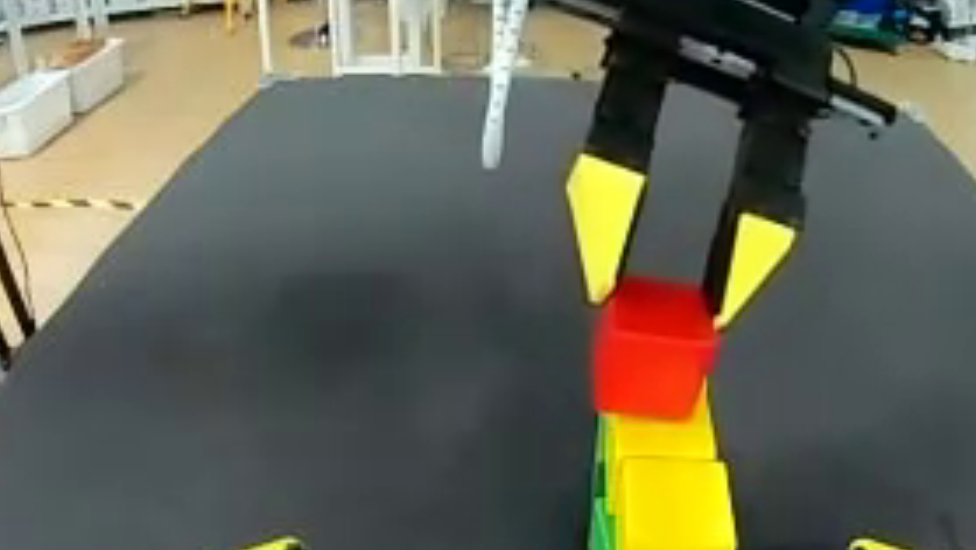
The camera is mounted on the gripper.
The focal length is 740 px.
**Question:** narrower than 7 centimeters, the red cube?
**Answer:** yes

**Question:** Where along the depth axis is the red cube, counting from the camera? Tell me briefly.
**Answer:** 20.8 centimeters from the camera.

